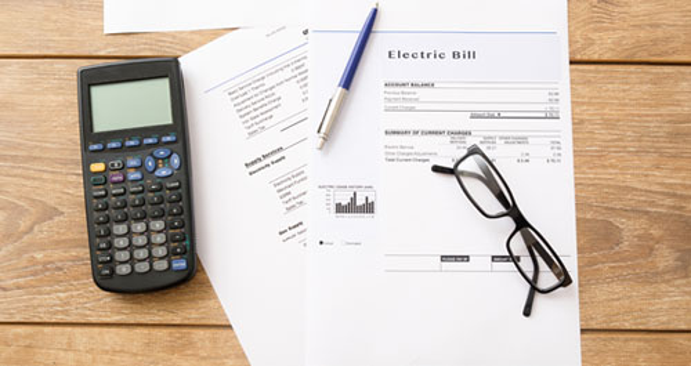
How wide is the calculator keypad, for grasping purposes? Answer in a sentence. I'd estimate 0.074 metres.
How wide is the blue pen barrel, for grasping purposes? Answer in a sentence. I'd estimate 0.009 metres.
How wide is the calculator at column 136, row 174, for grasping purposes? Answer in a sentence. I'd estimate 0.086 metres.
How long is the eyeglasses? Tell me briefly. Roughly 0.130 metres at its longest.
Longest dimension, the calculator keypad vs the eyeglass lens at column 484, row 185: which is greater? Answer in a sentence. The calculator keypad is bigger.
